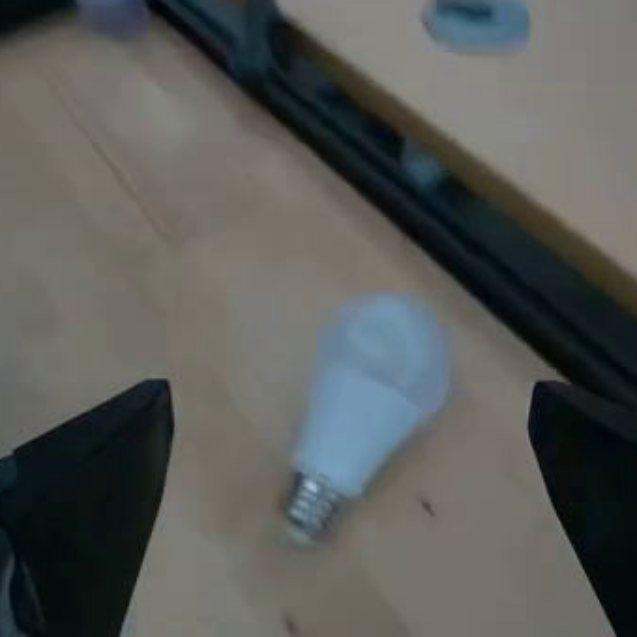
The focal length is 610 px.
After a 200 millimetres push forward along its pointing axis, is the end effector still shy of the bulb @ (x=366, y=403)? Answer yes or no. No.
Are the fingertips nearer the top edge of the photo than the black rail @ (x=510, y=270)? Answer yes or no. No.
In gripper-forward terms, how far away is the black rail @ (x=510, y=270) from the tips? The black rail @ (x=510, y=270): 189 millimetres.
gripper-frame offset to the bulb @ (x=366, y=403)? Measured from the fingertips in the gripper frame, the bulb @ (x=366, y=403) lies 20 millimetres to the right, 69 millimetres down and 122 millimetres forward.
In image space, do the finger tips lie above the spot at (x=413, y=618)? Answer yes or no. Yes.
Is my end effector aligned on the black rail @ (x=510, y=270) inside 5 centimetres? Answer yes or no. No.
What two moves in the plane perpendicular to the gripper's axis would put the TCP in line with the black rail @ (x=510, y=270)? Shift 96 millimetres to the right and 34 millimetres down.
